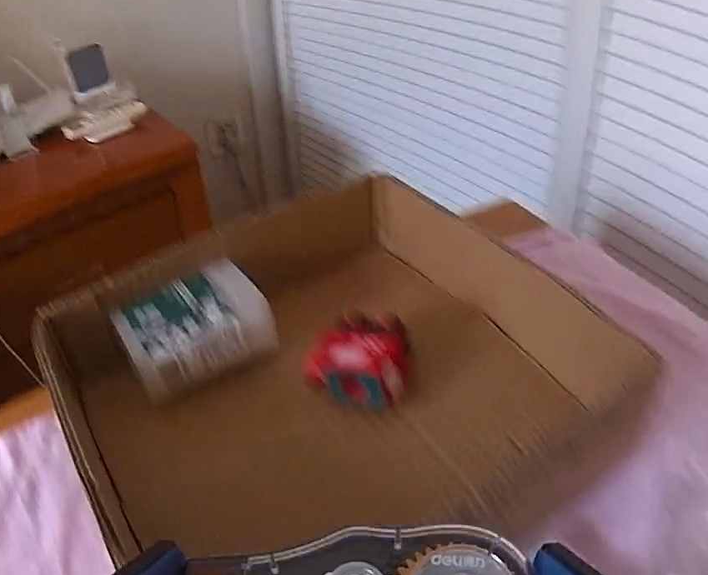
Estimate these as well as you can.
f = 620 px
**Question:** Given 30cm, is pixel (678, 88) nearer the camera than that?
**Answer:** Nope

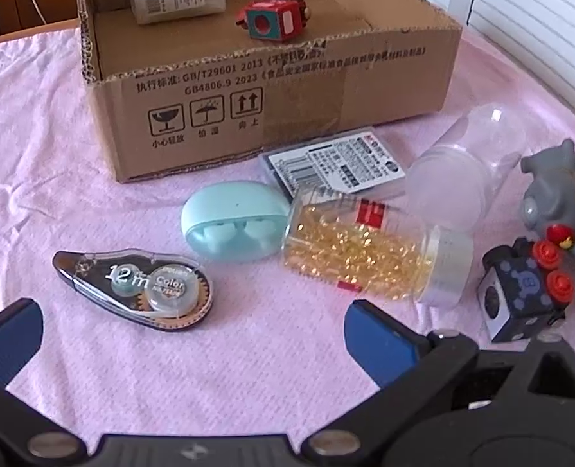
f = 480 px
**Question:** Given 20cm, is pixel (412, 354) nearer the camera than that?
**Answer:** Yep

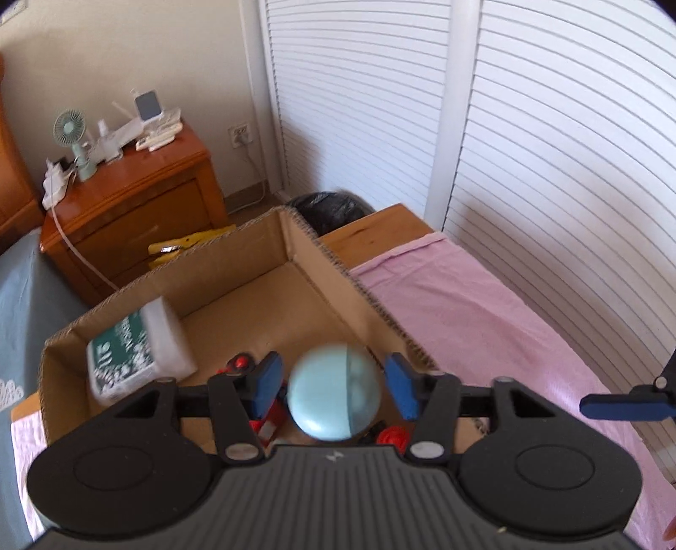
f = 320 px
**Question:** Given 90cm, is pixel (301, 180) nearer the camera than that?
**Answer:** Nope

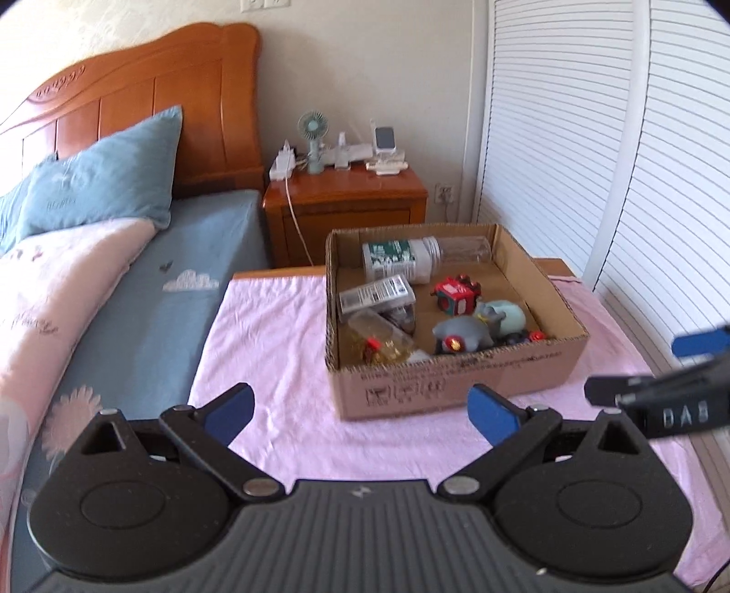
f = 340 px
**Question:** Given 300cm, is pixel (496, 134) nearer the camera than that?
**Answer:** Yep

